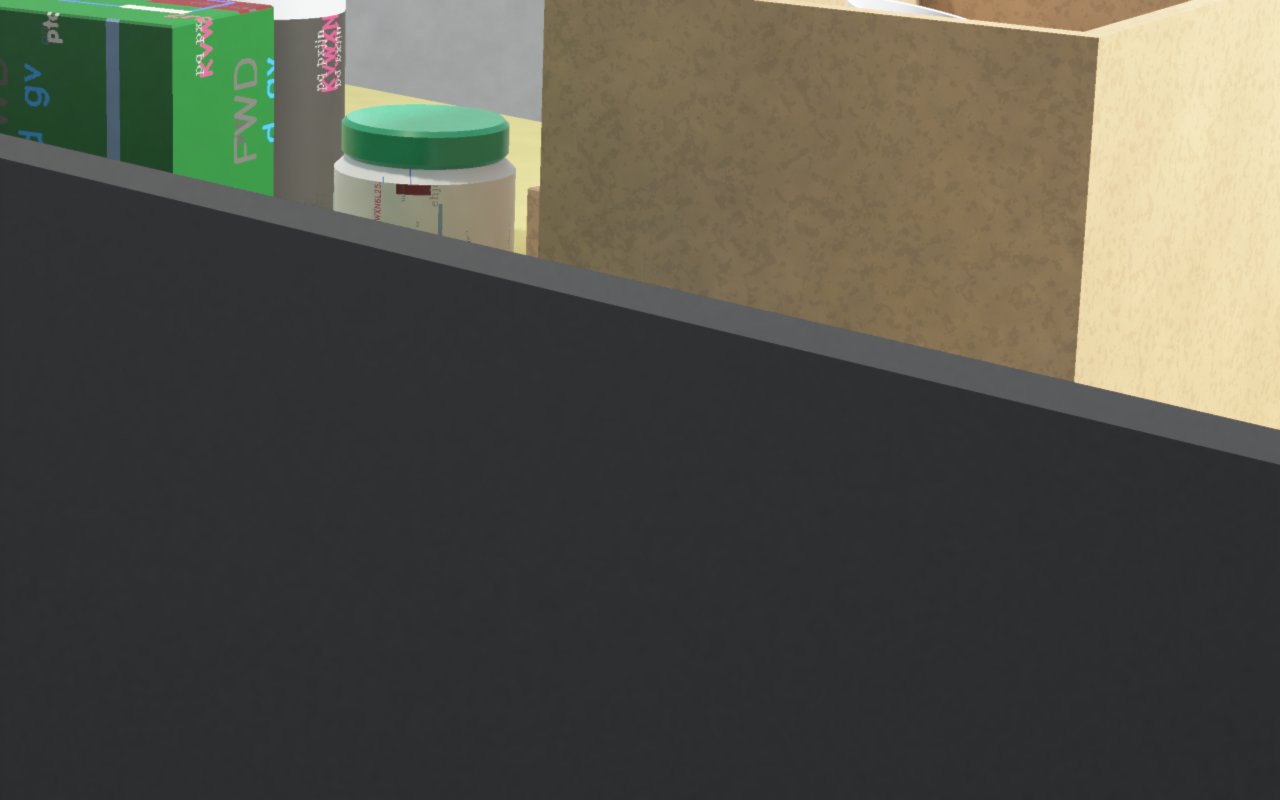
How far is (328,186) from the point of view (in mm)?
1456

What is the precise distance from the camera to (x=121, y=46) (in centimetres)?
95.7

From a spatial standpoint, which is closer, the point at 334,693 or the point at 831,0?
the point at 334,693

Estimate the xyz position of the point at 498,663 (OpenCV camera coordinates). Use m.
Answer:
(-0.031, 0.057, 0.671)

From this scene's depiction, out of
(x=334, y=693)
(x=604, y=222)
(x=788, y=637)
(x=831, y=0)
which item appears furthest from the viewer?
(x=831, y=0)

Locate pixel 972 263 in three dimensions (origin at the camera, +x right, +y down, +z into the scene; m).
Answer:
(0.106, -0.044, 0.996)

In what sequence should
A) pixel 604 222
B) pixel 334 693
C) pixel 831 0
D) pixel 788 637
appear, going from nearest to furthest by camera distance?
pixel 788 637 < pixel 334 693 < pixel 604 222 < pixel 831 0

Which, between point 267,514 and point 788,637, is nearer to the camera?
point 788,637

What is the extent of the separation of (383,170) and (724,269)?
0.712 ft

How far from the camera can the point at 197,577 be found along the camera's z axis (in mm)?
735

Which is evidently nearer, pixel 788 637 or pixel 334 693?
pixel 788 637

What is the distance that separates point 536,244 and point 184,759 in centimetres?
64.5

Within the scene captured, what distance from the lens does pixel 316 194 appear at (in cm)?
145.0

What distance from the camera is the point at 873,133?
100.4 centimetres

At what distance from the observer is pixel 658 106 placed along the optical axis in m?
1.042

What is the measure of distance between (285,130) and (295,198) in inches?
1.28

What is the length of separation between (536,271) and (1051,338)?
1.195ft

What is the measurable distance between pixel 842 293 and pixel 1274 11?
0.205m

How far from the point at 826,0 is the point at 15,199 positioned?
20.86 inches

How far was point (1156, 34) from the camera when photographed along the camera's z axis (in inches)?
39.46

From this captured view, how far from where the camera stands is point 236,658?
2.398 feet

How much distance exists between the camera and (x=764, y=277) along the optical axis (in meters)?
1.035

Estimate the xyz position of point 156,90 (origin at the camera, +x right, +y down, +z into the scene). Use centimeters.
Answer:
(-14.8, -9.5, 95.5)
